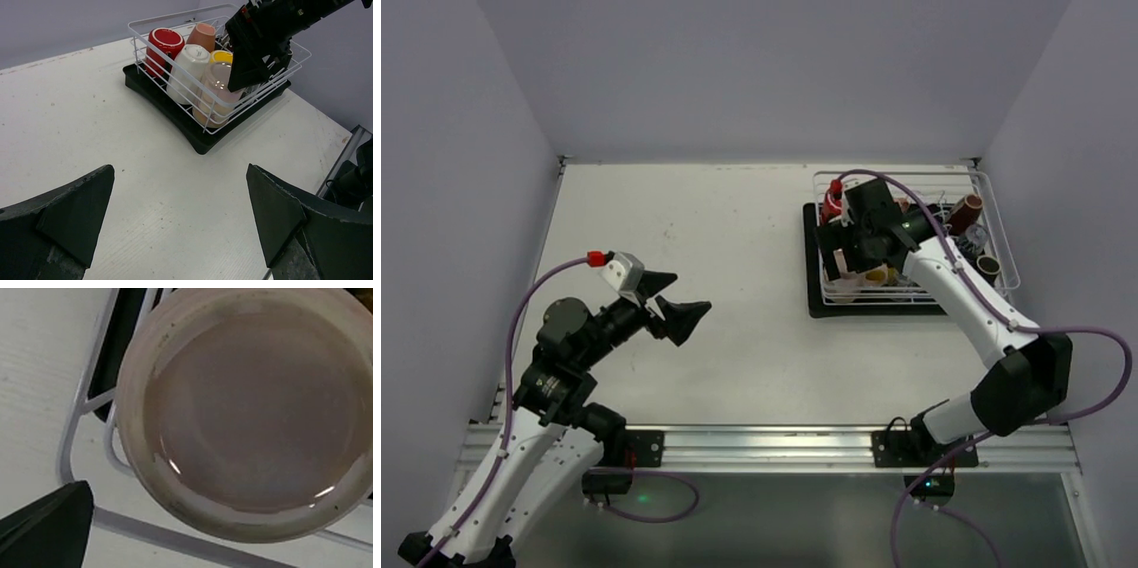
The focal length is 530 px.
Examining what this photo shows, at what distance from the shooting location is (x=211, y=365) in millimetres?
151

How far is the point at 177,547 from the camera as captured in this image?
0.36 meters

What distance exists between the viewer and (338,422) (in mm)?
152

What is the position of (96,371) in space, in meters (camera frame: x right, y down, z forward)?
(-0.052, -0.034, 0.320)

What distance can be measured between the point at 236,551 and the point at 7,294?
0.700ft

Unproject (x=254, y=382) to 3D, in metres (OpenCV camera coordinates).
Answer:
(0.020, -0.013, 0.151)

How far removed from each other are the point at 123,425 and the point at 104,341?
139 mm

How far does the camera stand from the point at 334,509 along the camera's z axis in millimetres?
159

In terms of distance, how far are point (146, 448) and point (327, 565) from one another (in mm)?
243

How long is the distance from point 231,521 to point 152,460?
30 mm

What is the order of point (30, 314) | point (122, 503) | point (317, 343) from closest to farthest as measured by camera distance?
point (317, 343) → point (30, 314) → point (122, 503)

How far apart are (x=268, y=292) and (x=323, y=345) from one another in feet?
0.07

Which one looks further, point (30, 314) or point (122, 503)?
point (122, 503)

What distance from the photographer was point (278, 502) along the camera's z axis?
0.16 metres

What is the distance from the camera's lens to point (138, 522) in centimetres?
35.5

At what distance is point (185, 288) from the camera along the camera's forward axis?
15.0cm

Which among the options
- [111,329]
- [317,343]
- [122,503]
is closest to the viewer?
[317,343]

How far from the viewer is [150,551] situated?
361 mm

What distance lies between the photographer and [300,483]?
0.518 feet

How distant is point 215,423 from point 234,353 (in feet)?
0.07

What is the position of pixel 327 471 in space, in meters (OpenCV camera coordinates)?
(0.042, 0.013, 0.156)

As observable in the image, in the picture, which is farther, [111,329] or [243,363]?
[111,329]

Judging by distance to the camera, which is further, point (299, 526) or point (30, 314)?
point (30, 314)
